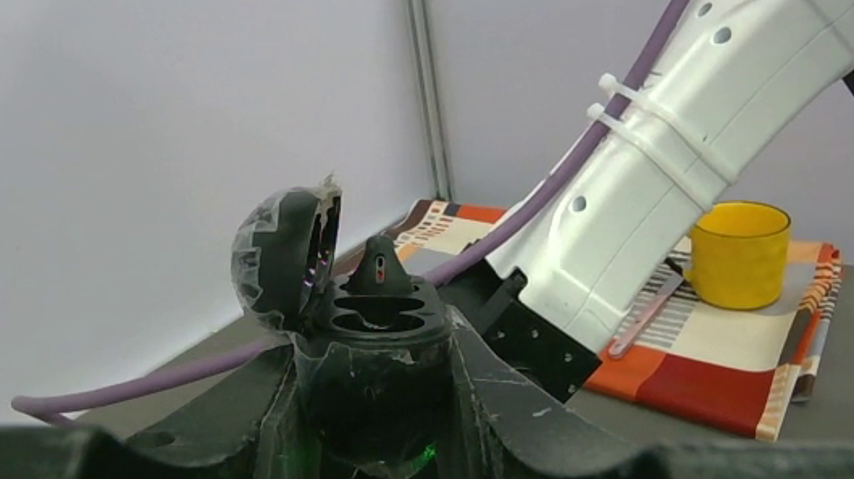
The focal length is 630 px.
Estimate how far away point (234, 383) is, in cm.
9.7
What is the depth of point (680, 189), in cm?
26.2
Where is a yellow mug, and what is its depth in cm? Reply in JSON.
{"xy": [741, 239], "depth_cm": 60.1}
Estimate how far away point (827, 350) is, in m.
0.56
